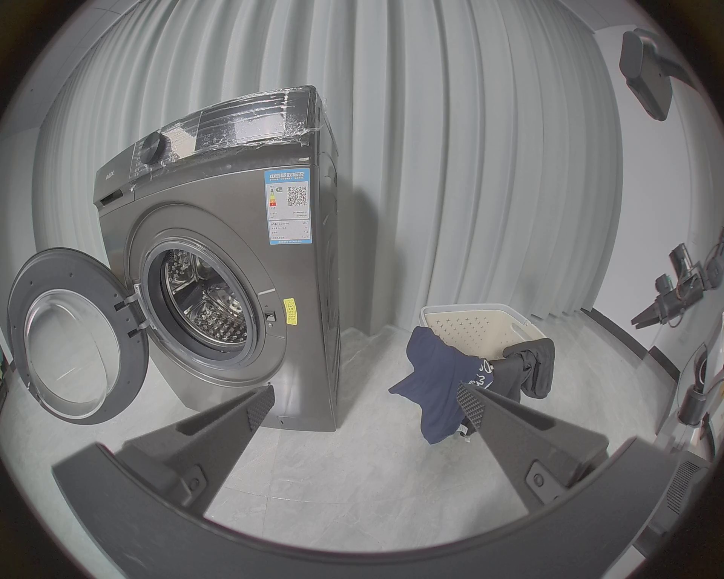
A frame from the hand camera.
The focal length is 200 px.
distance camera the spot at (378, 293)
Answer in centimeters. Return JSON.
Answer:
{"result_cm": 91.8}
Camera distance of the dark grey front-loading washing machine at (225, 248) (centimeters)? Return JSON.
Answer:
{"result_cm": 28.9}
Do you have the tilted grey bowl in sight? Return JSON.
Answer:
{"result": false}
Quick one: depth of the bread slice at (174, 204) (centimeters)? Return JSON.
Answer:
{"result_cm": null}
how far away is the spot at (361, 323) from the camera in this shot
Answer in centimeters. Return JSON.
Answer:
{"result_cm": 103.1}
